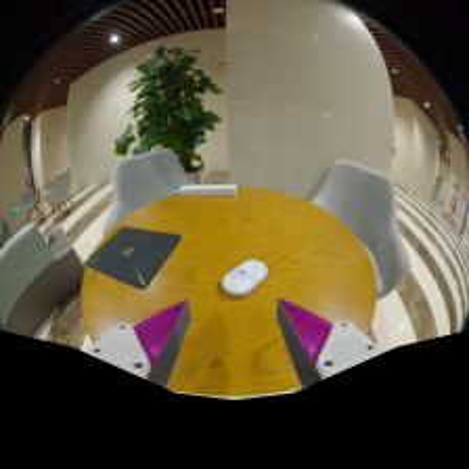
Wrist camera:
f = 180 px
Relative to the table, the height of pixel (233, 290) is 0.6 in.
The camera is 11.5 in above the table.
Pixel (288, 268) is 0.0 in above the table.
